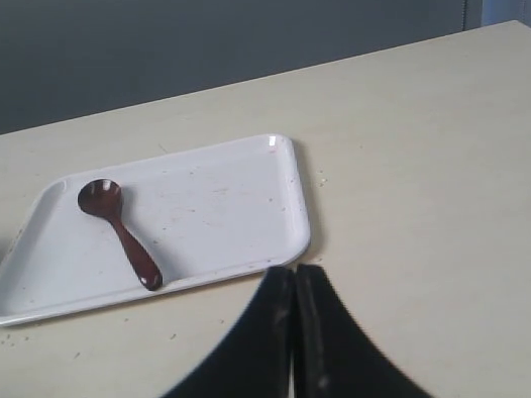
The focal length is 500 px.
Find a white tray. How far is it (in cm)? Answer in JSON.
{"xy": [217, 213], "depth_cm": 43.2}
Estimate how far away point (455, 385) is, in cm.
27.2
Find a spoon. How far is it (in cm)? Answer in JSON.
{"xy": [101, 196], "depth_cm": 47.4}
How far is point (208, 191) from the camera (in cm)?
46.3
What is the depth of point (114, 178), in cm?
51.2
